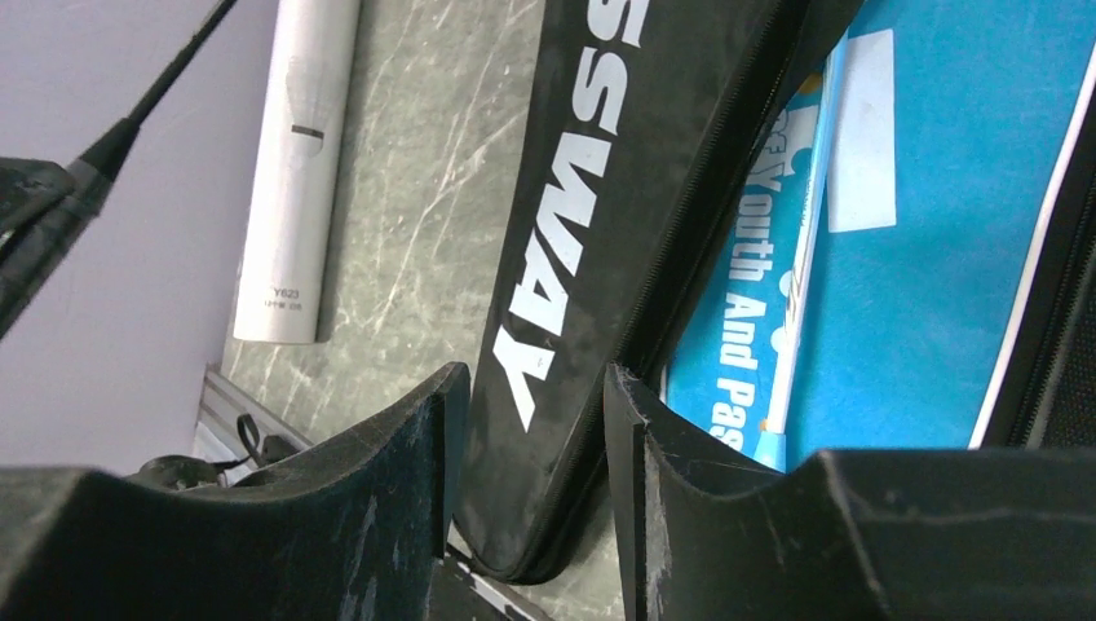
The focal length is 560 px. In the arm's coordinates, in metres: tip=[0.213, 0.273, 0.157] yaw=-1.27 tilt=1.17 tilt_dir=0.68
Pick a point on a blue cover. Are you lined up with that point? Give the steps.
Blue cover: at (915, 281)
Going straight down, the gripper lands at: (744, 385)
Error right in the picture ≈ 0.069 m
Error up in the picture ≈ 0.037 m
Picture right, in the arm's axes = (cos(yaw), sin(yaw)) = (cos(-1.27), sin(-1.27)) = (0.296, -0.955)
Picture up, in the arm's axes = (-sin(yaw), cos(yaw)) = (0.955, 0.296)
Move = error right × picture right + error up × picture up = 0.069 × (0.296, -0.955) + 0.037 × (0.955, 0.296) = (0.056, -0.055) m
New position = tip + move = (0.213, 0.273) + (0.056, -0.055) = (0.269, 0.218) m
Distance to move = √(0.056² + (-0.055)²) = 0.078 m
Lined up (within 0.02 m)? 0.078 ≥ 0.02, so no
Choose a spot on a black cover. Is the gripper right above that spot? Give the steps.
Black cover: at (667, 78)
Going straight down, the gripper lands at: (744, 385)
Error right in the picture ≈ -0.018 m
Error up in the picture ≈ 0.142 m
Picture right, in the arm's axes = (cos(yaw), sin(yaw)) = (cos(-1.27), sin(-1.27)) = (0.296, -0.955)
Picture up, in the arm's axes = (-sin(yaw), cos(yaw)) = (0.955, 0.296)
Move = error right × picture right + error up × picture up = -0.018 × (0.296, -0.955) + 0.142 × (0.955, 0.296) = (0.130, 0.059) m
New position = tip + move = (0.213, 0.273) + (0.130, 0.059) = (0.343, 0.332) m
Distance to move = √(0.130² + 0.059²) = 0.143 m
Lined up (within 0.02 m)? 0.143 ≥ 0.02, so no
